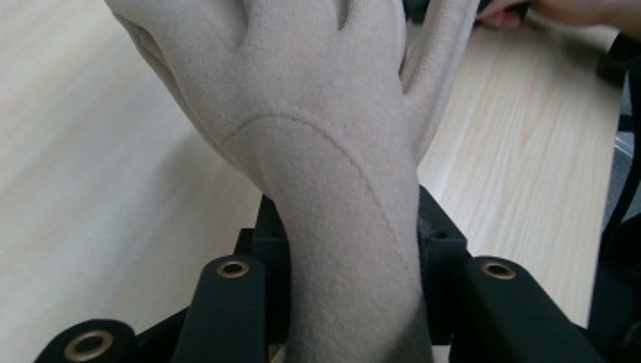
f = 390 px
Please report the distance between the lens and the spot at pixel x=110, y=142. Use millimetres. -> 181 millimetres.
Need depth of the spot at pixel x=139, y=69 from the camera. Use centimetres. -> 19.9 centimetres.
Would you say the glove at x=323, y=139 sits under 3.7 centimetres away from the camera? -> Nope.
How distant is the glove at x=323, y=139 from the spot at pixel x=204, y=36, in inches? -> 1.5 inches.
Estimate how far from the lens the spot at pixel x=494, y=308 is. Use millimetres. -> 64 millimetres.
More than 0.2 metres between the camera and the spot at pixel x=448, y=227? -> Nope.
